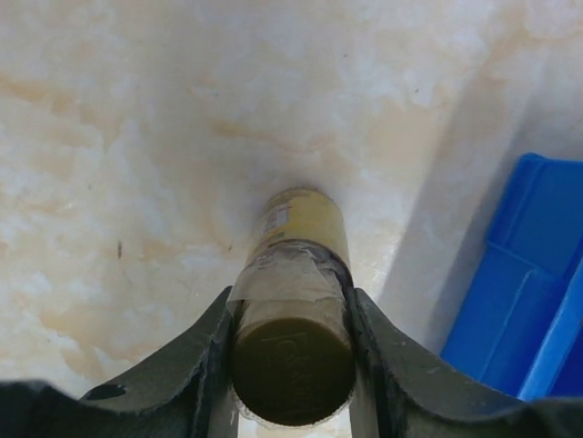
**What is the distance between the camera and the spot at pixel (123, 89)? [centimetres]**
Around 23.2 centimetres.

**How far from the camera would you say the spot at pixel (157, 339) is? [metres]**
Around 0.256 metres.

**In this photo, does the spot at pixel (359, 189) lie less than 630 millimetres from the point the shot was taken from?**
Yep.

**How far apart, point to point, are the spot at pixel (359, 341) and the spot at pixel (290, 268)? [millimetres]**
Around 29 millimetres.

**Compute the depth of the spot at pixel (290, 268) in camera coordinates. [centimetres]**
Around 13.5 centimetres.

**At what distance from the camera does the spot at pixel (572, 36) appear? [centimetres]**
Around 26.0 centimetres.

